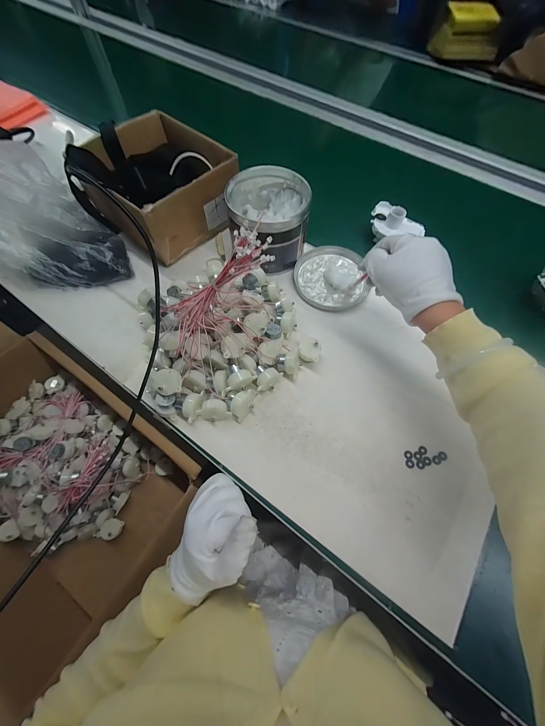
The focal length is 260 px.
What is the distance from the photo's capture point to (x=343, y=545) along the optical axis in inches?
11.32

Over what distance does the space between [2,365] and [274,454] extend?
522 mm

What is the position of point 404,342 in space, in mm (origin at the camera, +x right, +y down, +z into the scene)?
(197, -31, 387)

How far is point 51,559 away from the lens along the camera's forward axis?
44.2cm

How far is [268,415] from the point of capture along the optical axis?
1.143ft

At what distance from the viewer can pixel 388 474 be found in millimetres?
321

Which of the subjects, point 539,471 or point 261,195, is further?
point 261,195

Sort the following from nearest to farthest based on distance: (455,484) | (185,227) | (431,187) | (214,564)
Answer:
(214,564), (455,484), (185,227), (431,187)

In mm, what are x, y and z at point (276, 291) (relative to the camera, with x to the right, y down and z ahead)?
(6, -111, 406)

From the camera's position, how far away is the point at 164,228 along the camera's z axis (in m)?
0.399

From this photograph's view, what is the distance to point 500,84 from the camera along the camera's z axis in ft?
2.398

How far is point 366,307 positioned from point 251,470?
30.1cm

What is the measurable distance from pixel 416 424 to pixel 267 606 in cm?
27.2

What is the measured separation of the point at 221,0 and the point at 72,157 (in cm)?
137.3

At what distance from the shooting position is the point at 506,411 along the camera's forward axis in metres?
0.223

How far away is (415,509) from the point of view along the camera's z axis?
305 mm

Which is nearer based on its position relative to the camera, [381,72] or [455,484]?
[455,484]

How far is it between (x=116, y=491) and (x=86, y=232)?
0.454 metres

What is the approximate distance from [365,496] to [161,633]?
243mm

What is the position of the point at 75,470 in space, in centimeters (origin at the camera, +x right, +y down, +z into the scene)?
(-34.2, 18.7, 45.0)

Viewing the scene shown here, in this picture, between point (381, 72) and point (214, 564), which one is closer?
point (214, 564)

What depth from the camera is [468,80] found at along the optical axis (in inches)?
30.10

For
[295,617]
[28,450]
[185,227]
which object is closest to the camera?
[295,617]
